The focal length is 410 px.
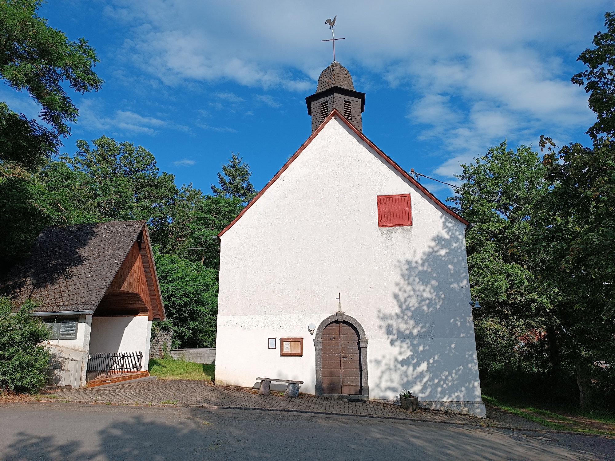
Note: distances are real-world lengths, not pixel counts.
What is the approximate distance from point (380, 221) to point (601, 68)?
7.22 meters

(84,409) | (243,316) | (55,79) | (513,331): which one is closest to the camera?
(84,409)

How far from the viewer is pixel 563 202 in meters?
10.5

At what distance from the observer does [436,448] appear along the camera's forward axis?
7383 mm

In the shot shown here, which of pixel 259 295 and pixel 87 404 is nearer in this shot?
pixel 87 404

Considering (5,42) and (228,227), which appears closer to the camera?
(5,42)

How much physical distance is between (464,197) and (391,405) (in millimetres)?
13291

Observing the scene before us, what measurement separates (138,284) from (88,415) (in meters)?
7.99

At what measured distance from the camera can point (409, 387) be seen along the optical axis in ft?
41.1

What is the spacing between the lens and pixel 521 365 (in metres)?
21.4

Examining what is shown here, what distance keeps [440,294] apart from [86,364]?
36.1ft

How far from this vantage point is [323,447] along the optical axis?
22.5 feet

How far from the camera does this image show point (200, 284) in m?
25.3

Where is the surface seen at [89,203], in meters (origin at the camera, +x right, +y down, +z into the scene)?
(-15.57, -1.90, 29.53)

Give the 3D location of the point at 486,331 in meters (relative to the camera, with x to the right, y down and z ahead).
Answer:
(7.32, 4.15, 16.97)

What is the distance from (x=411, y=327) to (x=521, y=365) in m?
12.4

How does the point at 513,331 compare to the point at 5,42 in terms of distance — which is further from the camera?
the point at 513,331

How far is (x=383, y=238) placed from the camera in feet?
44.9

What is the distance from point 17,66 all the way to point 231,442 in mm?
10608

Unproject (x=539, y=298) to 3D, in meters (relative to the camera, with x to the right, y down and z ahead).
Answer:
(8.69, 2.54, 15.52)

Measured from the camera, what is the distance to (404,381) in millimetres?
12586

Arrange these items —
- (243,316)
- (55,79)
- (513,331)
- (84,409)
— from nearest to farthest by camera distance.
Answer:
(84,409)
(55,79)
(243,316)
(513,331)

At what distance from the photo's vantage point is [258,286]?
14.2m
